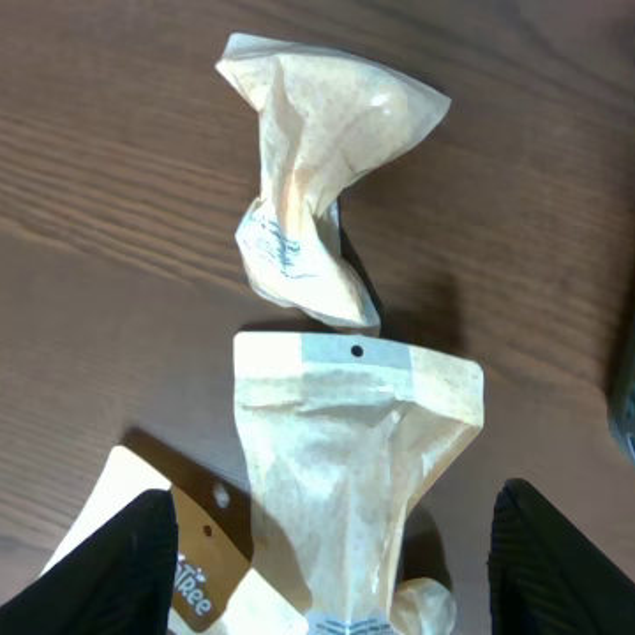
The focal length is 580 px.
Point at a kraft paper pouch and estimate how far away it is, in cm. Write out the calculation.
Location: (348, 113)
Edge pixels: (265, 296), (343, 53)
Apparent size = √((343 − 265)² + (296 − 53)²) = 255 px
Actual size ≈ 15.7 cm
Depth = focal length × actual size / apparent size = 580 × 15.7 / 255 = 35.7 cm
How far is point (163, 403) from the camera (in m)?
0.376
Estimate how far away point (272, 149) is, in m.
0.325
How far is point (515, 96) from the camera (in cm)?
38.9
